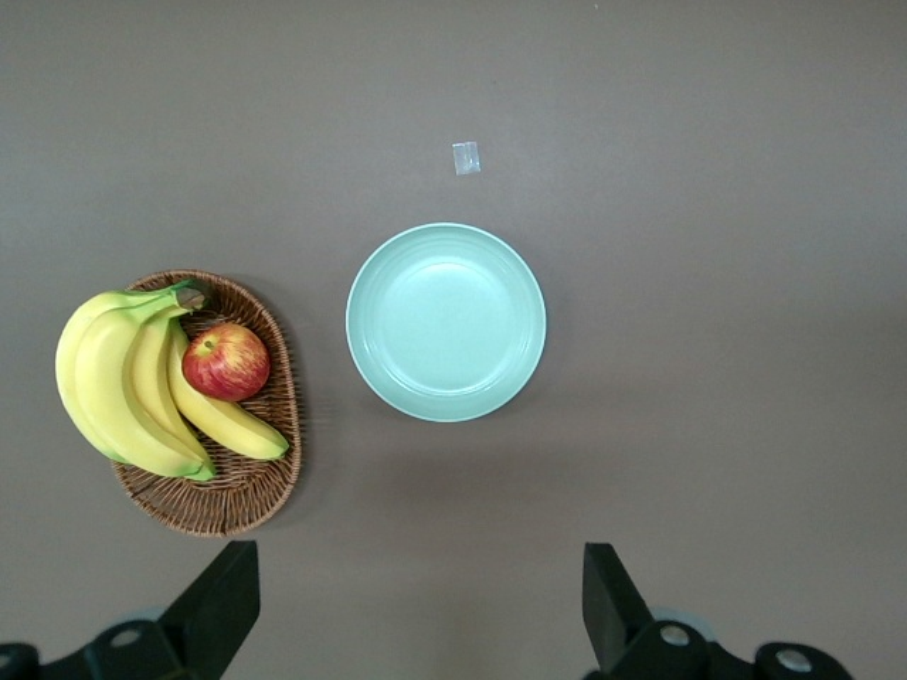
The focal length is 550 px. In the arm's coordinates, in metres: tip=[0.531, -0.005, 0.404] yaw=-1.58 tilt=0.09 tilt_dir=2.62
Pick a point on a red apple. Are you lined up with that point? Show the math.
Red apple: at (224, 361)
Going straight down, the gripper lands at: (466, 340)
Gap right in the picture ≈ -0.228 m
Gap up in the picture ≈ -0.009 m
Picture right, in the arm's axes = (cos(yaw), sin(yaw)) = (cos(-1.58), sin(-1.58)) = (-0.009, -1.000)
Picture up, in the arm's axes = (-sin(yaw), cos(yaw)) = (1.000, -0.009)
Move = gap right × picture right + gap up × picture up = -0.228 × (-0.009, -1.000) + (-0.009) × (1.000, -0.009) = (-0.007, 0.228) m
Goal = tip + move = (0.531, -0.005) + (-0.007, 0.228) = (0.524, 0.223) m
Distance to move = √((-0.007)² + 0.228²) = 0.228 m
Lined up (within 0.02 m)? 0.228 ≥ 0.02, so no
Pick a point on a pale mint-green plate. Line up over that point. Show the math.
Pale mint-green plate: at (445, 305)
Going straight down, the gripper lands at: (466, 340)
Gap right in the picture ≈ -0.020 m
Gap up in the picture ≈ 0.036 m
Picture right, in the arm's axes = (cos(yaw), sin(yaw)) = (cos(-1.58), sin(-1.58)) = (-0.009, -1.000)
Picture up, in the arm's axes = (-sin(yaw), cos(yaw)) = (1.000, -0.009)
Move = gap right × picture right + gap up × picture up = -0.020 × (-0.009, -1.000) + 0.036 × (1.000, -0.009) = (0.036, 0.020) m
Goal = tip + move = (0.531, -0.005) + (0.036, 0.020) = (0.567, 0.015) m
Distance to move = √(0.036² + 0.020²) = 0.041 m
Lined up before the move (within 0.02 m)? 0.041 ≥ 0.02, so no
